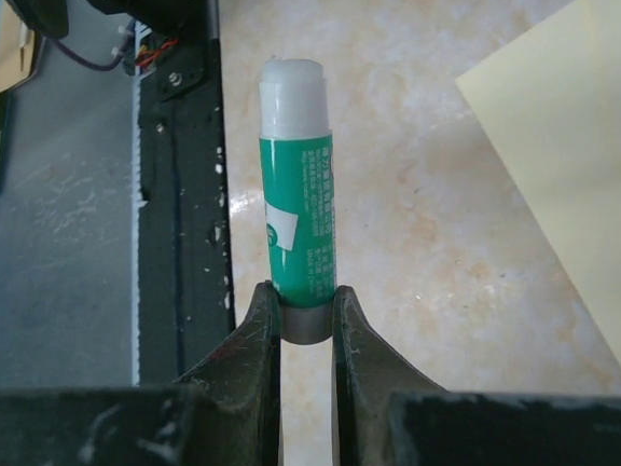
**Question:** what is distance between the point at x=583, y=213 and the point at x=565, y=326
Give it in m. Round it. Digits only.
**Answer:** 0.07

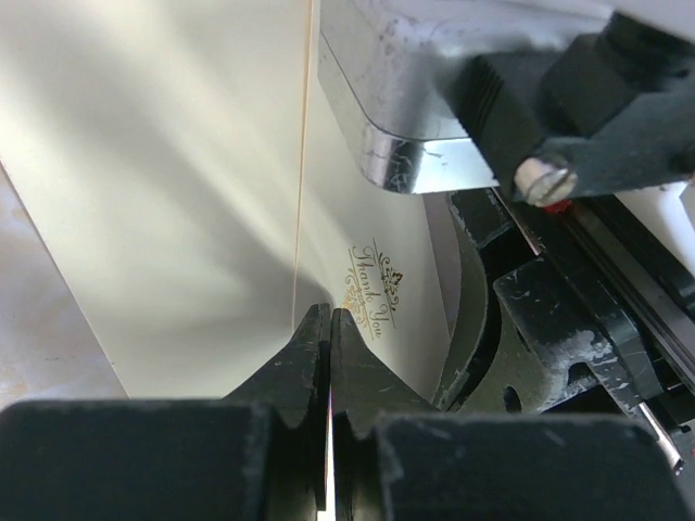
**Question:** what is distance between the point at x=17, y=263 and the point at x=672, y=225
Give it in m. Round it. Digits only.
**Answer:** 0.14

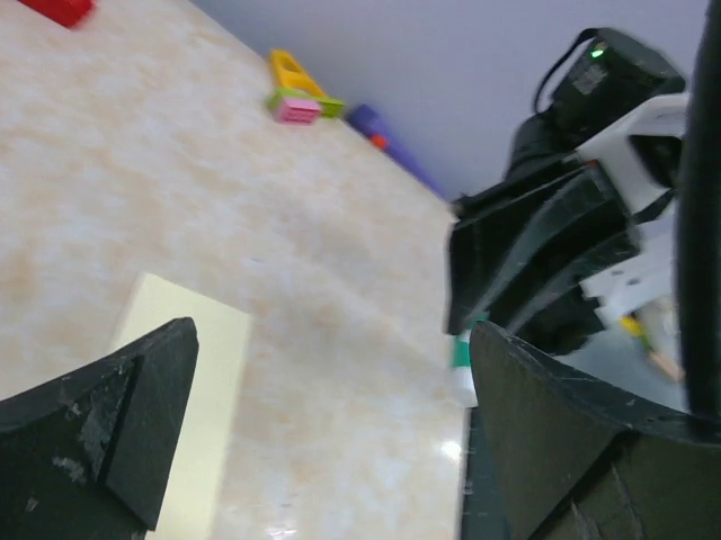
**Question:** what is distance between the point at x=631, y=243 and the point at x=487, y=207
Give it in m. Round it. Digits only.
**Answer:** 0.09

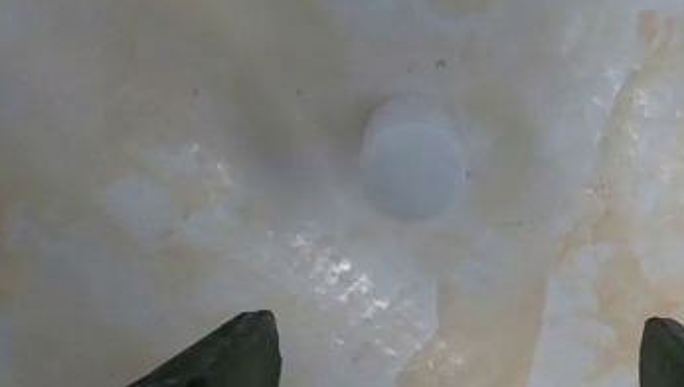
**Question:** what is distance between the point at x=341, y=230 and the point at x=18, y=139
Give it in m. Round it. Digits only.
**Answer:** 0.07

